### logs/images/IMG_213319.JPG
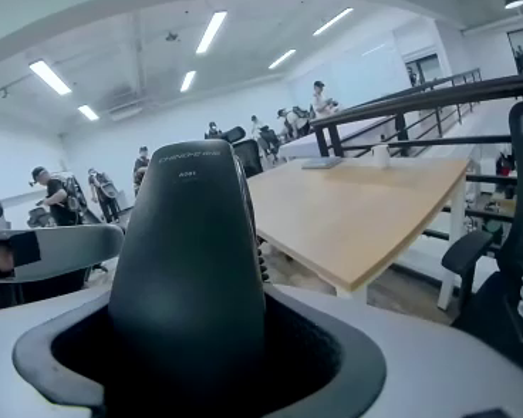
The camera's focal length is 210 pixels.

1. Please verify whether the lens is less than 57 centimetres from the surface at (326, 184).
no
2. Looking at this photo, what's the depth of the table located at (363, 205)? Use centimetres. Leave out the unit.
71
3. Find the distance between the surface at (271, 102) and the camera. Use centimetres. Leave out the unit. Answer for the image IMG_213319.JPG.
579
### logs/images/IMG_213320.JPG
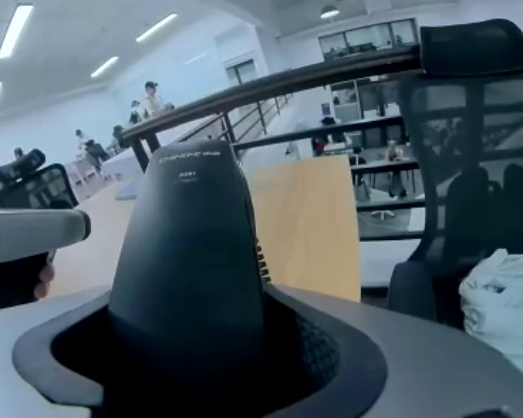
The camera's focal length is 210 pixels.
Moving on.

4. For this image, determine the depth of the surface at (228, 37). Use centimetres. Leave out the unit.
411
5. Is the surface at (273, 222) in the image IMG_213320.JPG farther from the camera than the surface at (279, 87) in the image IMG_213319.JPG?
no
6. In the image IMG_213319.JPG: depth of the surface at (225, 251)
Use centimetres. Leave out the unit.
9
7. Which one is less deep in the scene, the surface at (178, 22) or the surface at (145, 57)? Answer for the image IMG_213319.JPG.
surface at (178, 22)
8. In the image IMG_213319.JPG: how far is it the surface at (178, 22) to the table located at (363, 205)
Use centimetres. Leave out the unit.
424
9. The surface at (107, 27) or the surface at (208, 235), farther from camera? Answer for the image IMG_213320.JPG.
surface at (107, 27)
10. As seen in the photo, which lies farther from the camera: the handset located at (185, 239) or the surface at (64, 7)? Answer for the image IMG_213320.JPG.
surface at (64, 7)
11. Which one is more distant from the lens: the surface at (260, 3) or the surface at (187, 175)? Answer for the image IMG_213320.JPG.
surface at (260, 3)
